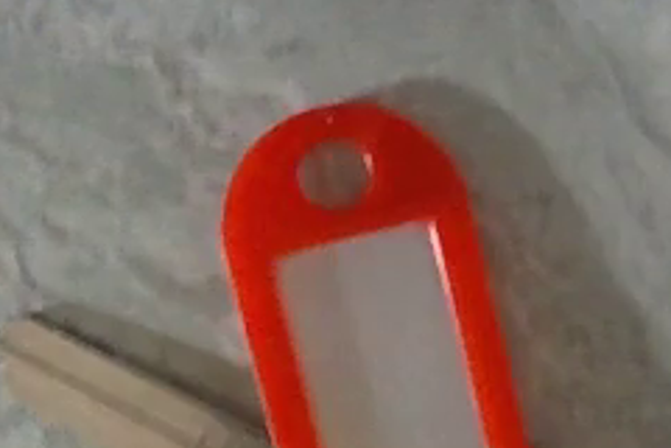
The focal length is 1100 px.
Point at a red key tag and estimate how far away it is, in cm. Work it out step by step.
Location: (350, 236)
Opposite edges: (264, 394), (497, 338)
Size in the image = √((497 − 264)² + (394 − 338)²) = 240 px
Real size ≈ 2.1 cm
Depth = focal length × real size / size in the image = 1100 × 2.1 / 240 = 9.6 cm
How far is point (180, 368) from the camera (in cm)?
10.2
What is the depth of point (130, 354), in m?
0.102
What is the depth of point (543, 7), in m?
0.094
